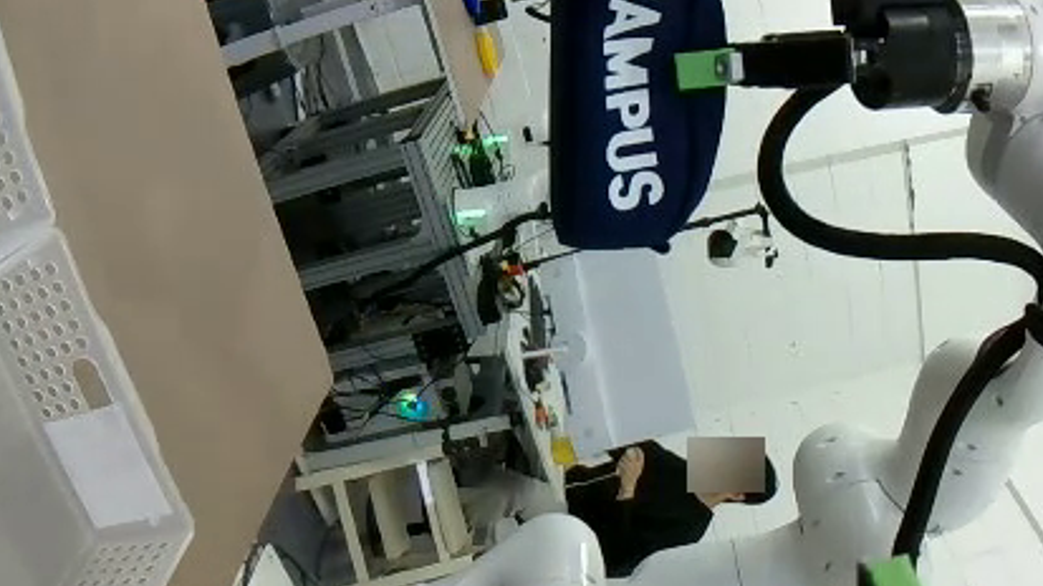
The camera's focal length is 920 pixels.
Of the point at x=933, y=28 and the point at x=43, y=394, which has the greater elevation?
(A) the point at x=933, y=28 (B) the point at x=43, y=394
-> A
